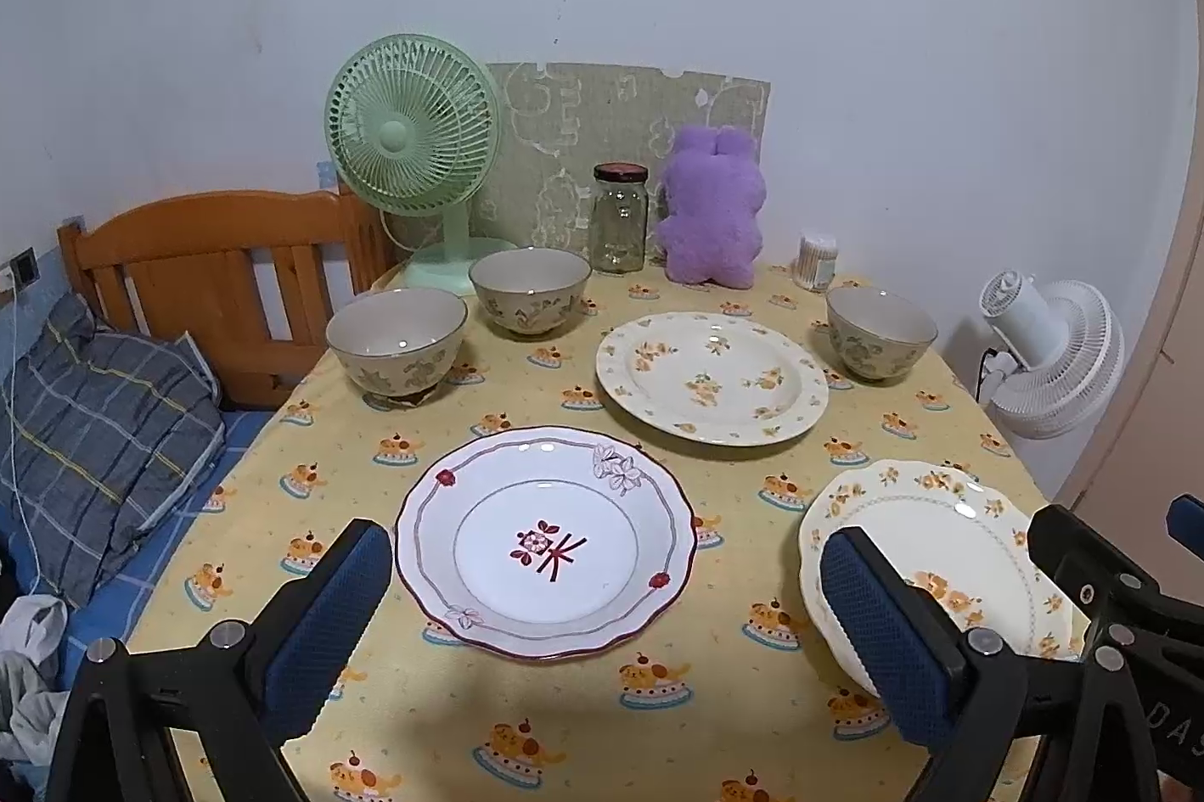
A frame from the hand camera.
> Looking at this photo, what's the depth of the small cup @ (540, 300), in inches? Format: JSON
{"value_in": 18.9}
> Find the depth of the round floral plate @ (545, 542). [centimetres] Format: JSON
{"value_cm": 31.4}
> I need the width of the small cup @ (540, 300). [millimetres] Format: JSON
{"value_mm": 101}
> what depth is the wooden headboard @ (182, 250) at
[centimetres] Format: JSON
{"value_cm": 73.4}
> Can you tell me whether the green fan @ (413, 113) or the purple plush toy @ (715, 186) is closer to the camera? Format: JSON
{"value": "green fan"}
